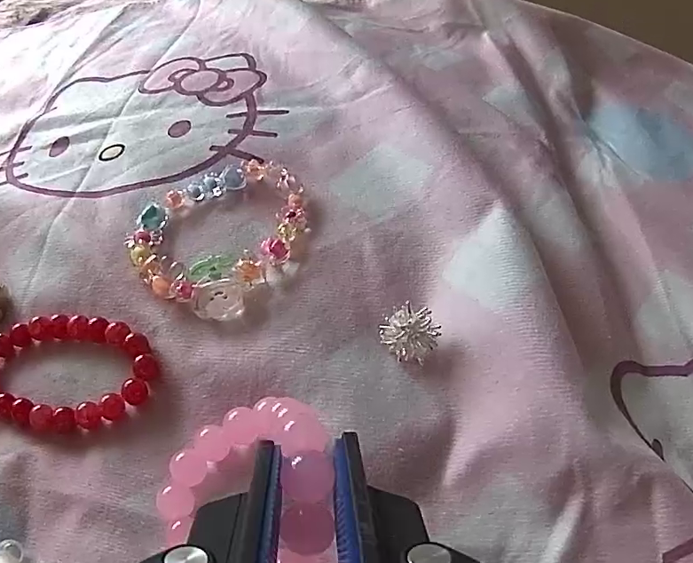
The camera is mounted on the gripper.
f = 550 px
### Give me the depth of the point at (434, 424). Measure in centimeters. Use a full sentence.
The point at (434, 424) is at a depth of 16.8 cm.

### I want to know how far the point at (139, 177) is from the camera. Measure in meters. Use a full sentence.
In camera coordinates, the point at (139, 177) has a depth of 0.247 m.

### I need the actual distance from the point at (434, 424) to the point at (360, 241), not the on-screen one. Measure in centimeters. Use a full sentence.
The point at (434, 424) and the point at (360, 241) sit about 8.1 cm from each other.

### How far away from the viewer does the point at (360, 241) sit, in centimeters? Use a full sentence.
From the lens, the point at (360, 241) is about 21.6 cm away.

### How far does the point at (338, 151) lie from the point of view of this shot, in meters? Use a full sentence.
The depth of the point at (338, 151) is 0.250 m.

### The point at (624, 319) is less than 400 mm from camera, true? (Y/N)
Y.

